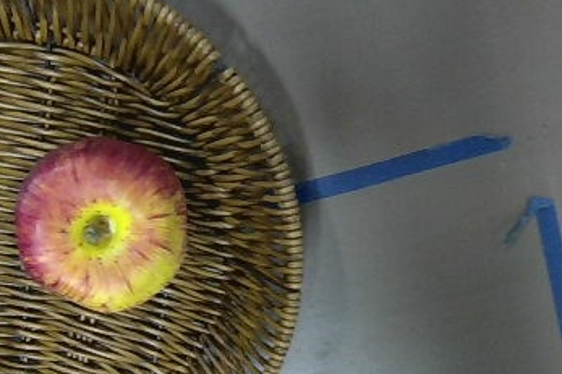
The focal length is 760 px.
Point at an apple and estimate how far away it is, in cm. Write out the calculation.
Pixel: (101, 203)
Endpoints: (100, 138), (100, 310)
Size in pixels = 310 - 138 = 172 px
Real size: about 6.8 cm
Depth = focal length * real size / size in pixels = 760 * 6.8 / 172 = 30.0 cm
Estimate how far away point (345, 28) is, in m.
0.338
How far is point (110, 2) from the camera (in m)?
0.305
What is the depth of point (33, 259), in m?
0.294
